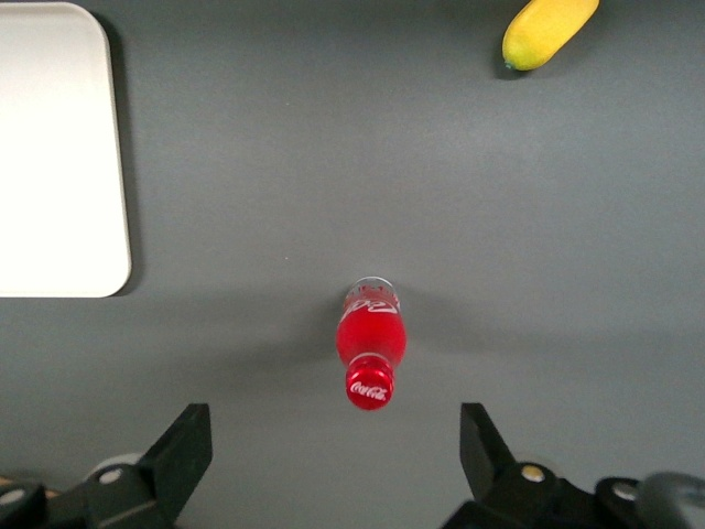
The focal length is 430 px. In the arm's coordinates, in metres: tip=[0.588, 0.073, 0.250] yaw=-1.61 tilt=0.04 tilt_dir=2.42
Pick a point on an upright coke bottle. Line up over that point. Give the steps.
Upright coke bottle: at (372, 352)
Where the gripper would land: (351, 298)
Gap right in the image ≈ 0.016 m
Gap up in the image ≈ -0.013 m
Image right, in the arm's axes = (cos(yaw), sin(yaw)) = (cos(-1.61), sin(-1.61)) = (-0.039, -0.999)
Image up, in the arm's axes = (-sin(yaw), cos(yaw)) = (0.999, -0.039)
Move = gap right × image right + gap up × image up = 0.016 × (-0.039, -0.999) + (-0.013) × (0.999, -0.039) = (-0.014, -0.015) m
Target = tip + move = (0.588, 0.073) + (-0.014, -0.015) = (0.574, 0.058) m
Length of the move = √((-0.014)² + (-0.015)²) = 0.021 m
Lined up before the move (within 0.02 m)? 0.021 ≥ 0.02, so no
